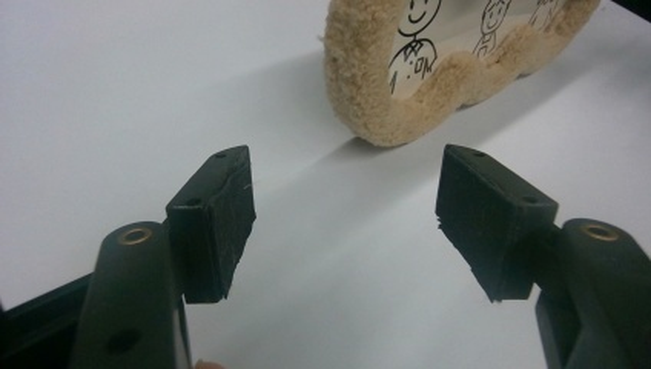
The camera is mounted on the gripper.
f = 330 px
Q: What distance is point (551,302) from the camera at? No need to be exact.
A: 7 centimetres
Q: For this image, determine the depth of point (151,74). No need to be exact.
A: 21 centimetres
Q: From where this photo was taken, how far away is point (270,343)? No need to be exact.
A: 14 centimetres
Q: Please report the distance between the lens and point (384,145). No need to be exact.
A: 21 centimetres
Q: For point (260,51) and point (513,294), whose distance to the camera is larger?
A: Point (260,51)
